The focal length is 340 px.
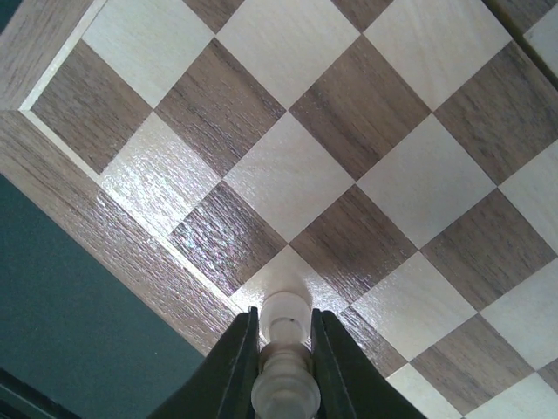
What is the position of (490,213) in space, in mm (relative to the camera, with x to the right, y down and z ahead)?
(67, 1, 105)

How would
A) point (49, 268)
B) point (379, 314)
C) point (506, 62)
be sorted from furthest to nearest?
point (49, 268)
point (379, 314)
point (506, 62)

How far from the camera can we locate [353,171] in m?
0.106

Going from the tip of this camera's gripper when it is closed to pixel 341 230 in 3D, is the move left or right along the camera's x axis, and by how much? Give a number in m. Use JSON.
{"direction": "right", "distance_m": 0.019}

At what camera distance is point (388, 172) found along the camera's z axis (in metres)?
0.105

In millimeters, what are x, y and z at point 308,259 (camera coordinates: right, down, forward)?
(11, 16, 115)

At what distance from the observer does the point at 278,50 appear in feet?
0.326

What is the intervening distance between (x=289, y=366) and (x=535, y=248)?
90mm

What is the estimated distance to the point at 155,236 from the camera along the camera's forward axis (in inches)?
4.67

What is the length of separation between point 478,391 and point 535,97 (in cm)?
10.0

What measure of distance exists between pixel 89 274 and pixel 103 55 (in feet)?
0.307

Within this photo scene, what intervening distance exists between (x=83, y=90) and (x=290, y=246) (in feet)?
0.275

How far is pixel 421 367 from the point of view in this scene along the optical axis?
4.74 inches

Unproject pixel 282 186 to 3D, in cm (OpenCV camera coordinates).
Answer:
(0.2, -0.8, 10.9)

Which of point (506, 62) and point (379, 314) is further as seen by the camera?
point (379, 314)

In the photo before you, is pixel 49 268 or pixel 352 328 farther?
pixel 49 268

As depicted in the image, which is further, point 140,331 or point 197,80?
point 140,331

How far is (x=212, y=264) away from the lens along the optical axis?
0.391ft

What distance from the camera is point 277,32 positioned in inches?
3.86

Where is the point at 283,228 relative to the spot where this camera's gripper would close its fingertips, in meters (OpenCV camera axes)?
(0.000, -0.027, 0.017)

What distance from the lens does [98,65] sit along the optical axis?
10.6 cm

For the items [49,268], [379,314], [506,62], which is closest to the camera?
[506,62]

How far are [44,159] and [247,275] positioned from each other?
0.264 ft

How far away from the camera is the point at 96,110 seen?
110mm

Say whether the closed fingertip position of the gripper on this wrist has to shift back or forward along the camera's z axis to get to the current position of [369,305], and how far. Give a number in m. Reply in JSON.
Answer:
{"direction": "forward", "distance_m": 0.021}

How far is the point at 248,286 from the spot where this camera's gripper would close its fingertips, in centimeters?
2.8

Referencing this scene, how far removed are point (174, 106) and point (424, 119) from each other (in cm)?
7.6
